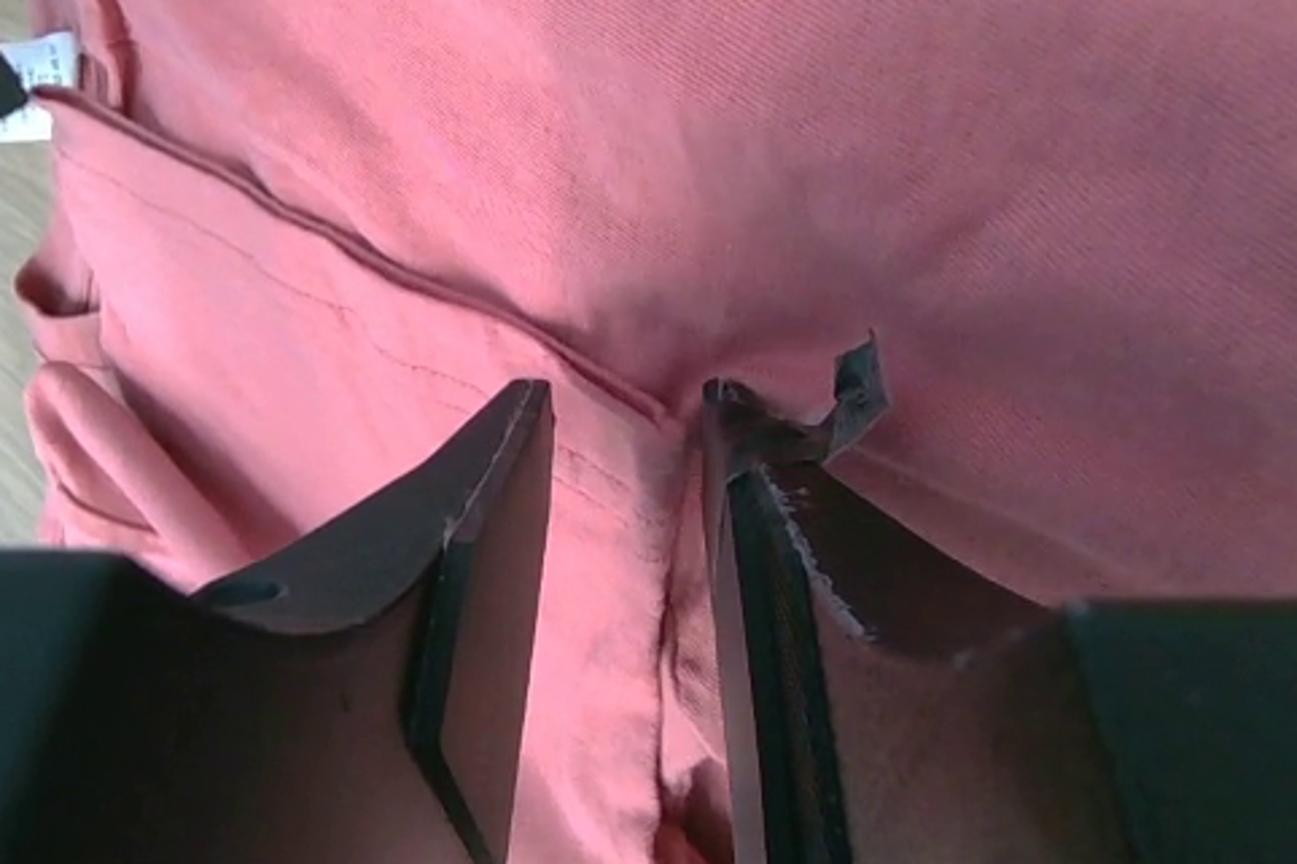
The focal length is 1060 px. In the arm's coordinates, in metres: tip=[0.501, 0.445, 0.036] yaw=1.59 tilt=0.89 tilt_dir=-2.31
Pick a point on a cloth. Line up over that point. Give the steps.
Cloth: at (534, 44)
Going straight down, the gripper lands at: (622, 405)
Gap right in the image ≈ -0.011 m
Gap up in the image ≈ 0.050 m
Image right, in the arm's axes = (cos(yaw), sin(yaw)) = (cos(1.59), sin(1.59)) = (-0.019, 1.000)
Image up, in the arm's axes = (-sin(yaw), cos(yaw)) = (-1.000, -0.019)
Move = gap right × image right + gap up × image up = -0.011 × (-0.019, 1.000) + 0.050 × (-1.000, -0.019) = (-0.050, -0.012) m
New position = tip + move = (0.501, 0.445) + (-0.050, -0.012) = (0.451, 0.433) m
Distance to move = √((-0.050)² + (-0.012)²) = 0.051 m
Lined up before moving (within 0.02 m)? 0.051 ≥ 0.02, so no
